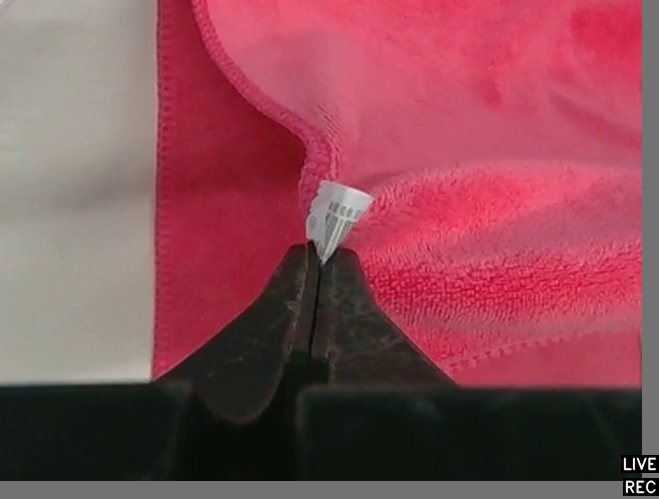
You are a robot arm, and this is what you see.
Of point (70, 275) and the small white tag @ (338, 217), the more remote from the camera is point (70, 275).
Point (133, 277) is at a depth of 27.1 cm.
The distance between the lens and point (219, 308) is 28.3 cm.
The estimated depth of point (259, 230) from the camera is 29.1 cm.
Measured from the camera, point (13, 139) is 25.0 cm away.
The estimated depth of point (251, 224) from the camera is 28.9 cm.
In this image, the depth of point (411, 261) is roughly 17.0 cm.
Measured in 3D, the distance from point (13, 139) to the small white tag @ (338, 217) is 16.3 cm.
